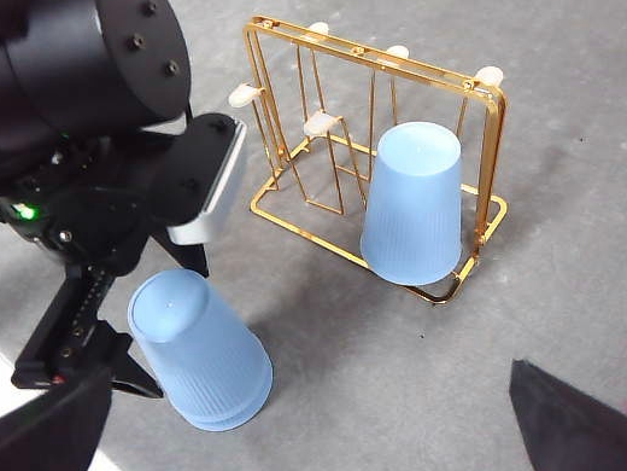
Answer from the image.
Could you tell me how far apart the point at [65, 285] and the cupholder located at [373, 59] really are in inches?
10.2 inches.
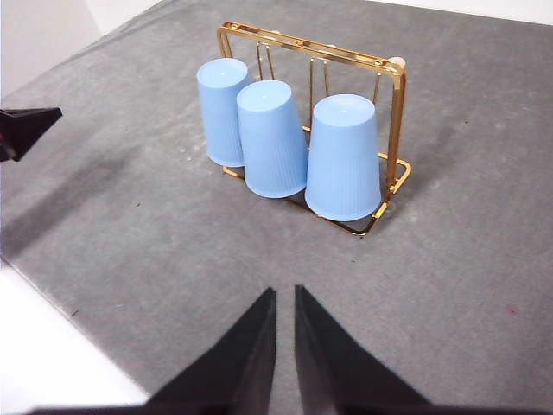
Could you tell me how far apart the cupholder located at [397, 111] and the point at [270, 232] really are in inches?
7.8 inches.
